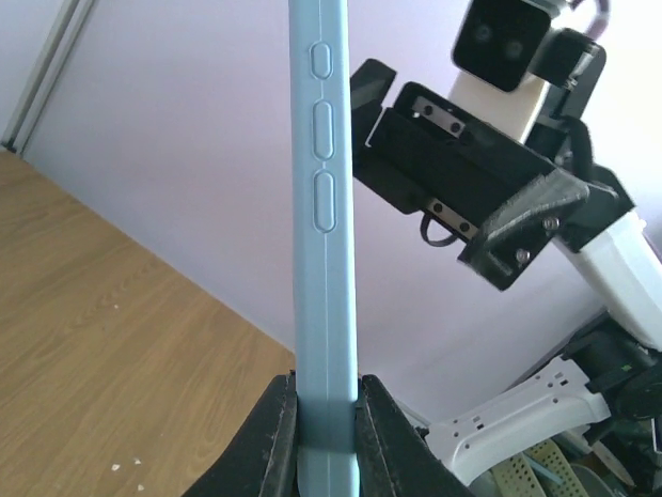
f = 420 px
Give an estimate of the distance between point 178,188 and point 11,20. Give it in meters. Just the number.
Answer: 0.313
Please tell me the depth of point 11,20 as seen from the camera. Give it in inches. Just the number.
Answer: 22.1
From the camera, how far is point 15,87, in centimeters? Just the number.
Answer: 64.6
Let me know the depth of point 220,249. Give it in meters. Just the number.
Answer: 0.754
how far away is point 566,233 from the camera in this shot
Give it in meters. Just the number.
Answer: 0.331
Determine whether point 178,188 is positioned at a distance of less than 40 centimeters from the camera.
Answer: no
